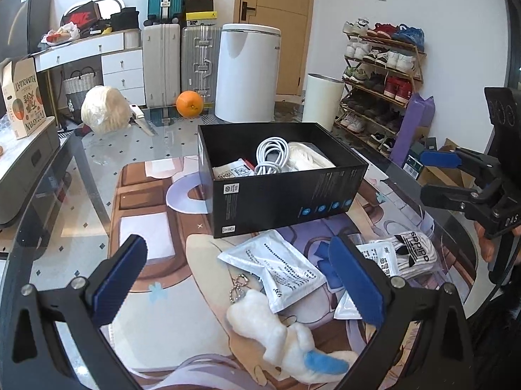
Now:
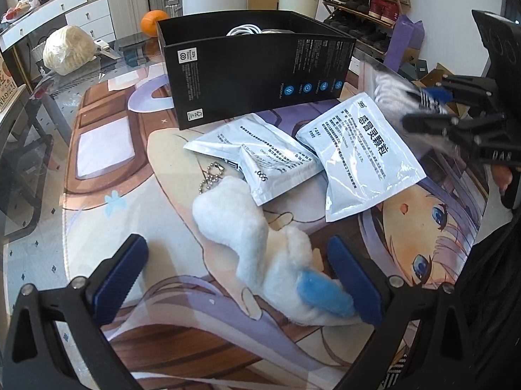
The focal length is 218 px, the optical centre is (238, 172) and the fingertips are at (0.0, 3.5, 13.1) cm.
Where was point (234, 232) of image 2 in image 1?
[261, 331]
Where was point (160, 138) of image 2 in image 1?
[197, 243]
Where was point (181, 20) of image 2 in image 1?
[221, 127]
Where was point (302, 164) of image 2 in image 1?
[308, 281]
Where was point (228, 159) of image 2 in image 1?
[253, 272]
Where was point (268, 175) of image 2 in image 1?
[282, 293]
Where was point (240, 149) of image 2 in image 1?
[264, 269]
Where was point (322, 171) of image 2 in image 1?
[323, 285]
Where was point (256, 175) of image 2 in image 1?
[274, 292]
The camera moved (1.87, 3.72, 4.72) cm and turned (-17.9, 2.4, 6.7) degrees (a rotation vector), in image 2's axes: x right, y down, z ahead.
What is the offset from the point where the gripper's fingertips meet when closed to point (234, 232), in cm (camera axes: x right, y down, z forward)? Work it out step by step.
Same point in image 1: (261, 331)
Lens distortion: too large to triangulate
Estimated depth: about 10.0 cm
Right of the camera = (x - centre x) * depth / focal length = (234 - 238) * 10.0 / 218 = -0.2 cm
Down from the camera = (y - centre y) * depth / focal length = (232 - 172) * 10.0 / 218 = 2.8 cm
Offset = (right, down, depth) - fingertips = (-0.2, 2.8, 10.0) - (0.0, 3.5, 13.1) = (-0.2, -0.7, -3.1) cm
Would the fingertips close on that exact spot? maybe
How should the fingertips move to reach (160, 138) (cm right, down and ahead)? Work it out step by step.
Same point in image 1: (197, 243)
Lens distortion: too large to triangulate
Estimated depth: about 16.9 cm
Right of the camera: about -6.5 cm
Down from the camera: about -2.8 cm
Offset = (right, down, depth) - fingertips = (-6.5, -2.8, 16.9) - (0.0, 3.5, 13.1) = (-6.5, -6.3, 3.8) cm
Would the fingertips close on that exact spot? no
